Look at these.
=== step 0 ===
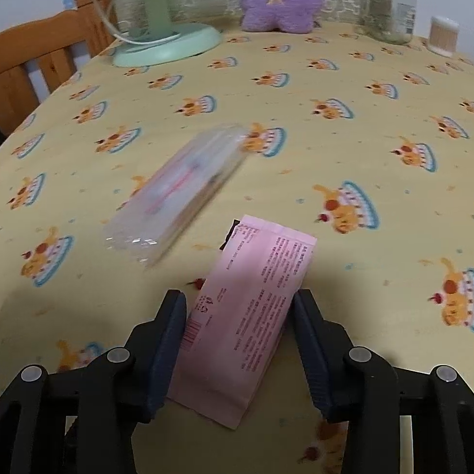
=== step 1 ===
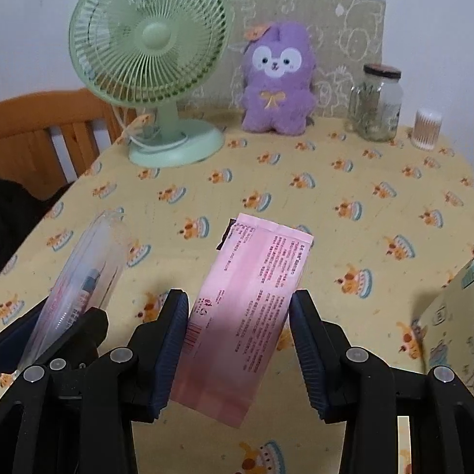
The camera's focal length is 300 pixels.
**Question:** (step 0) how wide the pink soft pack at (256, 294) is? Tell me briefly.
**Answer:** The pink soft pack at (256, 294): about 37 mm.

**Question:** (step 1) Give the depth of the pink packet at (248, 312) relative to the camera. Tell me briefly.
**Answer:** Its depth is about 116 mm.

